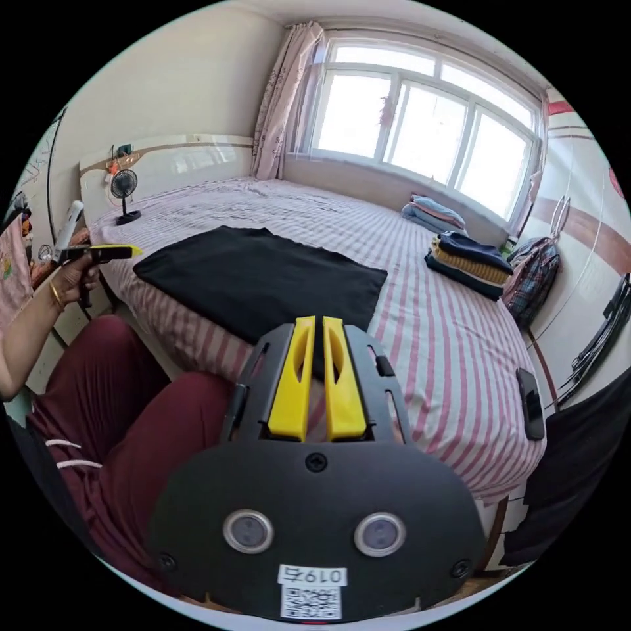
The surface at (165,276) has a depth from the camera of 1.6 ft.
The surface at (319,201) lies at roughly 5.6 ft from the camera.
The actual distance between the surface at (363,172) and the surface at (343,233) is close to 7.4 ft.
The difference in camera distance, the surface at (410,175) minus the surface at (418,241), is 2.7 ft.
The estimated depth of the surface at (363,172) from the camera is 7.6 ft.
